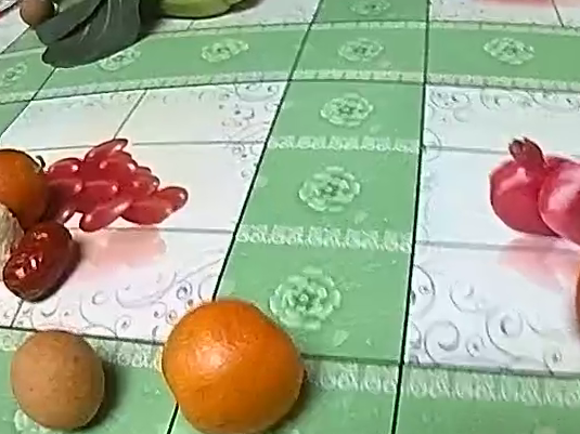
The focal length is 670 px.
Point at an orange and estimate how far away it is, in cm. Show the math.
Position in the image: (234, 368)
Edge pixels: (200, 305), (264, 432)
Apparent size = √((264 − 200)² + (432 − 305)²) = 142 px
Physical size ≈ 3.4 cm
Depth = focal length × physical size ÷ apparent size = 670 × 3.4 ÷ 142 = 16.0 cm
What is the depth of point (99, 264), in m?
0.226
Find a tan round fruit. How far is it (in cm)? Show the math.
Position in the image: (53, 373)
Edge pixels: (57, 331), (57, 429)
Apparent size = 429 − 331 = 98 px
Physical size ≈ 2.6 cm
Depth = focal length × physical size ÷ apparent size = 670 × 2.6 ÷ 98 = 17.8 cm
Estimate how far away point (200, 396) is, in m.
0.154
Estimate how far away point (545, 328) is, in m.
0.177
